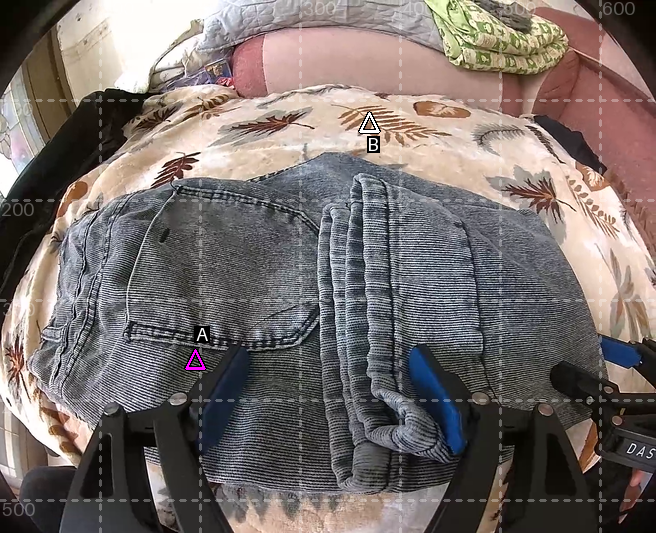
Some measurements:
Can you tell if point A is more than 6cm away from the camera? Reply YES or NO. YES.
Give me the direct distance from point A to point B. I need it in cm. Looks like 34.8cm.
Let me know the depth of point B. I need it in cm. Point B sits about 30.0cm away.
